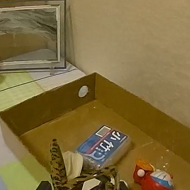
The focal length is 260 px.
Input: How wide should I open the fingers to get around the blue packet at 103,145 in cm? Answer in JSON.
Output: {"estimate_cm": 5.7}
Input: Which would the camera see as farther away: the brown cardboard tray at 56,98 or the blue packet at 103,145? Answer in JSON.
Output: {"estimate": "brown cardboard tray"}
